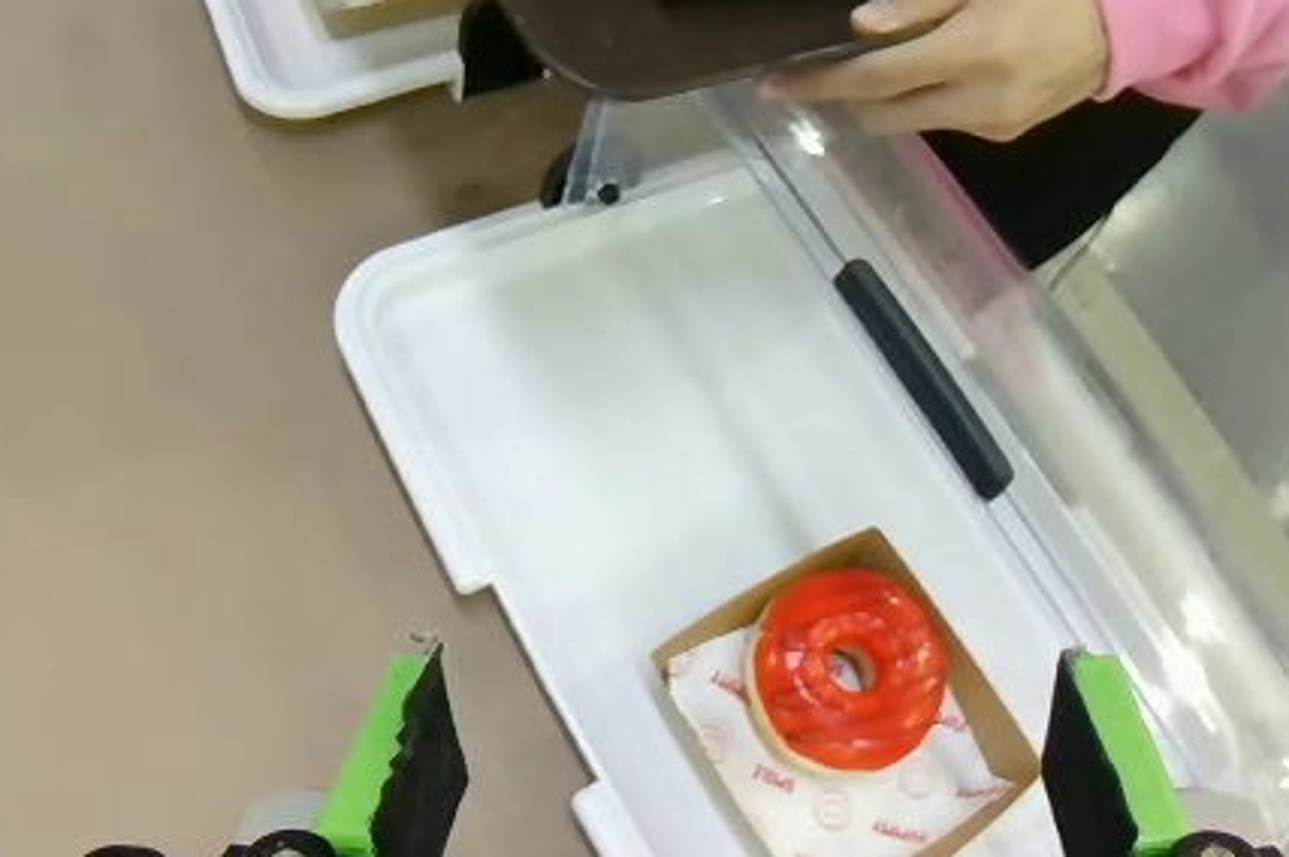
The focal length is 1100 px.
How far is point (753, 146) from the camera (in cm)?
41.2
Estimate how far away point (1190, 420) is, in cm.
186.4
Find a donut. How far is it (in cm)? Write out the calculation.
Location: (825, 722)
Edges: (846, 571), (846, 770)
Span in the image = 770 - 571 = 199 px
Real span ≈ 8.9 cm
Distance from the camera = focal length * real span / span in the image = 1100 * 8.9 / 199 = 49.2 cm
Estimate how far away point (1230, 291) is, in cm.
207.2
